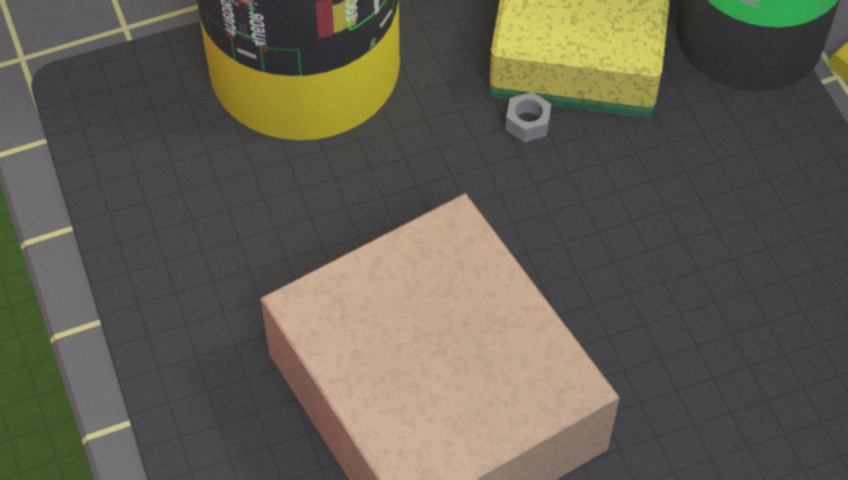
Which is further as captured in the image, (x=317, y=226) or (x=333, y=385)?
(x=317, y=226)

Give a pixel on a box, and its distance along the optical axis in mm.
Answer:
[438,359], 541 mm

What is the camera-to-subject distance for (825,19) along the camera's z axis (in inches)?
24.72

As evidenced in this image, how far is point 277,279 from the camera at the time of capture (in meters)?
0.606

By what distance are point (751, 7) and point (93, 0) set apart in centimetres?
26.6

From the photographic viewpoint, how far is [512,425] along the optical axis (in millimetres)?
528

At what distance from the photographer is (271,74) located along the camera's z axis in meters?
0.606

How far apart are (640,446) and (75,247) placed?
0.220 m

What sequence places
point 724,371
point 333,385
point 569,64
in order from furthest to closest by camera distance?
1. point 569,64
2. point 724,371
3. point 333,385

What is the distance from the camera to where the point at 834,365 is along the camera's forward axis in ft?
1.927

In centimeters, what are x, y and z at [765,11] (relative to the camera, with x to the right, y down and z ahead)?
(12.7, -8.5, 61.2)

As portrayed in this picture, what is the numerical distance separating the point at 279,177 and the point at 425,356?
121 mm

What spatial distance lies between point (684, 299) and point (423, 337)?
4.37 inches

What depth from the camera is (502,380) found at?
537mm

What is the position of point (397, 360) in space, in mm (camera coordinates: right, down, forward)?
(-9, 40, 541)

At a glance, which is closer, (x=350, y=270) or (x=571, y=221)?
(x=350, y=270)

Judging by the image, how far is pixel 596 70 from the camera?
0.624 m

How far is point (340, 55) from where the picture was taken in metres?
0.602
